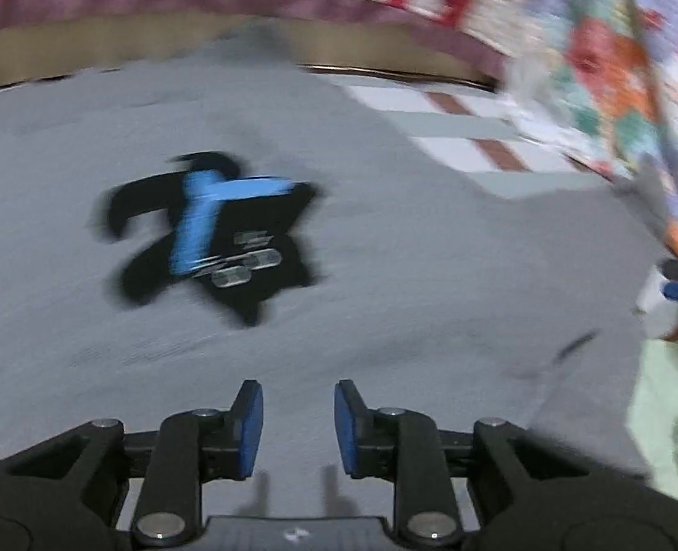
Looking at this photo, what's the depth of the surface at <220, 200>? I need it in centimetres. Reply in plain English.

The surface at <220, 200> sits about 37 centimetres away.

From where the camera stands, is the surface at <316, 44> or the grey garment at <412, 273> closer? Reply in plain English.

The grey garment at <412, 273>.

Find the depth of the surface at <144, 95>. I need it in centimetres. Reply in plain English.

The surface at <144, 95> sits about 47 centimetres away.

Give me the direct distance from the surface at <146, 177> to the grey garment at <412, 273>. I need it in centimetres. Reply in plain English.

About 25 centimetres apart.

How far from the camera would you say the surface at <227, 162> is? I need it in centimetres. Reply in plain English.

About 42 centimetres from the camera.

